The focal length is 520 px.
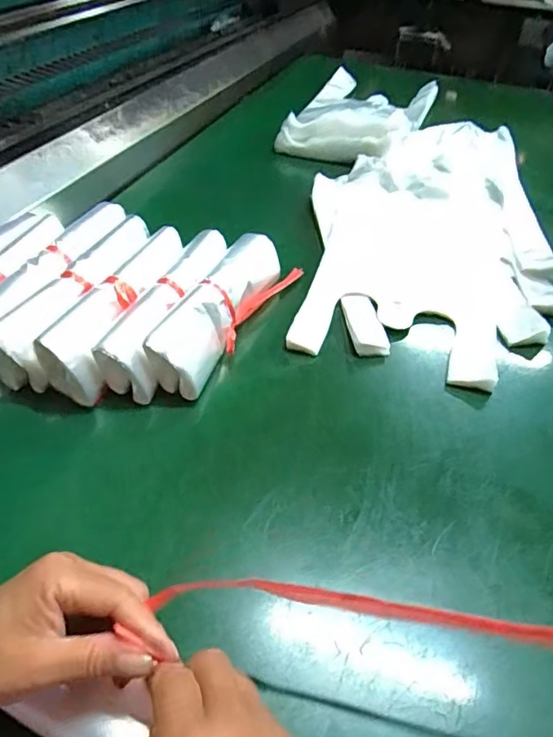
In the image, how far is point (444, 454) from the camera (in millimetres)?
436

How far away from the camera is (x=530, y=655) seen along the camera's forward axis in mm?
324

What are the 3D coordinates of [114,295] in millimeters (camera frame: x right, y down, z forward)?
(-146, -66, 476)

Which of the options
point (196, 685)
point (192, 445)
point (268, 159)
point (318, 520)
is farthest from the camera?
point (268, 159)

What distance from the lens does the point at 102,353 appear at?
1.431 feet

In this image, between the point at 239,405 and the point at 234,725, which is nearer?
the point at 234,725

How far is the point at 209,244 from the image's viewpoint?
55.7 centimetres

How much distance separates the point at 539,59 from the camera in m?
1.216

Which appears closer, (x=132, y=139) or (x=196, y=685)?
(x=196, y=685)

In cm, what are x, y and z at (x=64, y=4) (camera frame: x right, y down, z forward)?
(-22.6, -38.8, 57.7)

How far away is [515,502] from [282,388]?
21.6 centimetres

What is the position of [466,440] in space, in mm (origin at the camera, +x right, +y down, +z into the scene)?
(163, 62, 450)

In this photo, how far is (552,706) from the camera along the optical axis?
30.6cm

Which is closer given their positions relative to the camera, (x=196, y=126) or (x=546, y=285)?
(x=546, y=285)

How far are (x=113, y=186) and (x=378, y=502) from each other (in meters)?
0.545

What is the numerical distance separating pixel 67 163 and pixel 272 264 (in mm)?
298

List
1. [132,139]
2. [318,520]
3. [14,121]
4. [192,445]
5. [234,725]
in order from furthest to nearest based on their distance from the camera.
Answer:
[132,139]
[14,121]
[192,445]
[318,520]
[234,725]

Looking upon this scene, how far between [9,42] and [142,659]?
0.583 metres

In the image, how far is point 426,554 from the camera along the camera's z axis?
14.61 inches

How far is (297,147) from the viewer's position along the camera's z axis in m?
0.818

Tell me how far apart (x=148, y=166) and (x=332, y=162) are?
10.72 inches

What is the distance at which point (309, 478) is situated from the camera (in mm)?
415

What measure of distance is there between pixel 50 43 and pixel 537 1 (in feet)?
3.540
